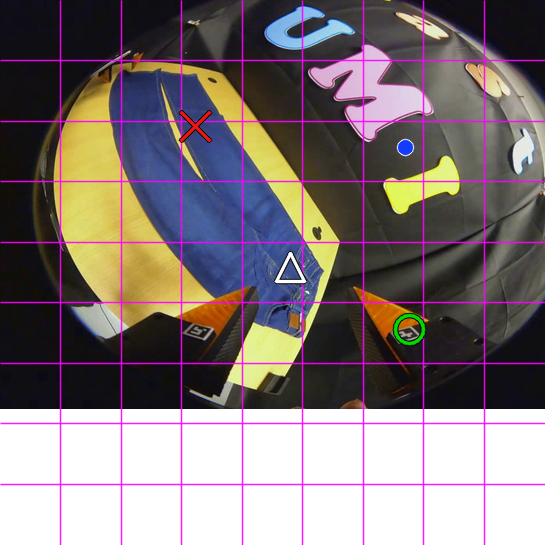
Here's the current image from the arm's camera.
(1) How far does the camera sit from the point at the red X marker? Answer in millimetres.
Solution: 375
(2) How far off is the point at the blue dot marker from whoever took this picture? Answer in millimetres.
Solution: 427
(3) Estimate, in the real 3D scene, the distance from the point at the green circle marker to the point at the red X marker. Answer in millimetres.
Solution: 502
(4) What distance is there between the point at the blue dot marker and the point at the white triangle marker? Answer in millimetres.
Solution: 527
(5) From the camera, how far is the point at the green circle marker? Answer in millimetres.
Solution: 49
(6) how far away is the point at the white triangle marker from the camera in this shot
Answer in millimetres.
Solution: 423
